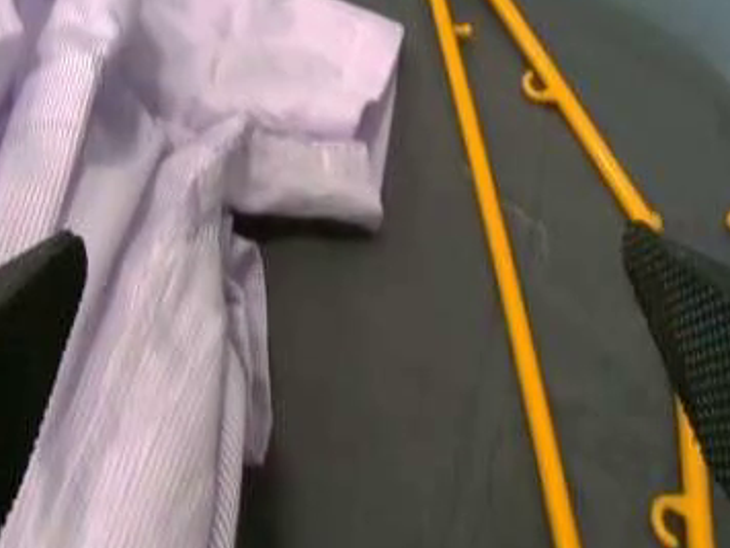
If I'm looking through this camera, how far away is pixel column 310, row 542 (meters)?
Roughly 0.291 meters from the viewpoint.
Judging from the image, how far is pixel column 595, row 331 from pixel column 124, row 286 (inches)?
It's about 10.2 inches.
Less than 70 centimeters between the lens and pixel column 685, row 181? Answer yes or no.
Yes
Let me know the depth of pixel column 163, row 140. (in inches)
It's about 11.0 inches away.
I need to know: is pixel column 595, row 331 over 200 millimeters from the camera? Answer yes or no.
Yes
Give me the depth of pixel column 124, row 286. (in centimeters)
The depth is 21.9 centimeters.
